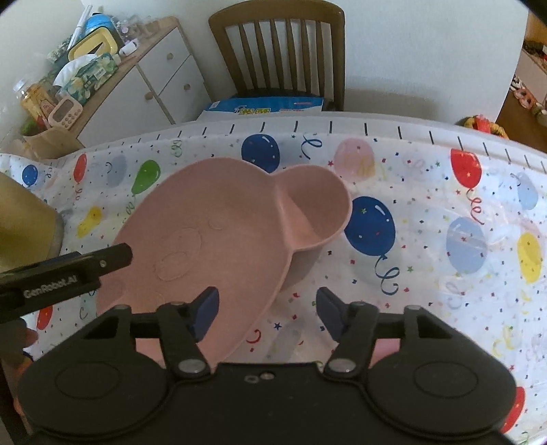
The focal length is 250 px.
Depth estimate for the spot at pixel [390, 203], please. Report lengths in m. Approximately 0.20 m
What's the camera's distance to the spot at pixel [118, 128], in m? Approximately 0.51 m
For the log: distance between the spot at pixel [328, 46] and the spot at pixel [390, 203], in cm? Approximately 67 cm
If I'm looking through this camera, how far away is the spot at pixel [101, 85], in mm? Approximately 466 mm
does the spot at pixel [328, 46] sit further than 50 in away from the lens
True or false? False
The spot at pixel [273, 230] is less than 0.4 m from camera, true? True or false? True
